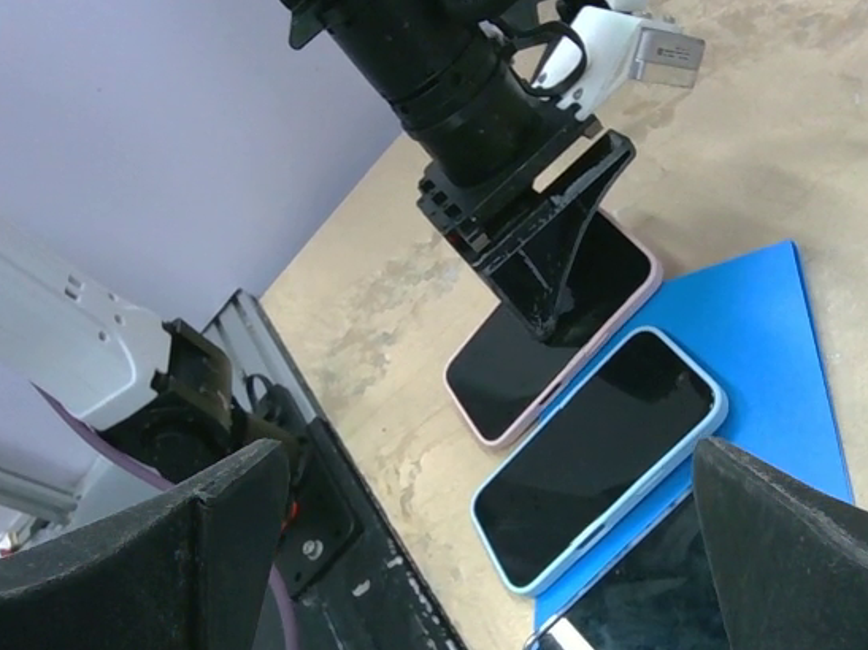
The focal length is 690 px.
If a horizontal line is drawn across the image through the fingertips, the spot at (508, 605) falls below it.
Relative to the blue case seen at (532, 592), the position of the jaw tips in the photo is higher.
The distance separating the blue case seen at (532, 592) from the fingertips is 0.227 meters.
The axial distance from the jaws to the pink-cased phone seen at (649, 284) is 0.199 meters.
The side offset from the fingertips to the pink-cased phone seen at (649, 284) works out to 0.086 meters right.
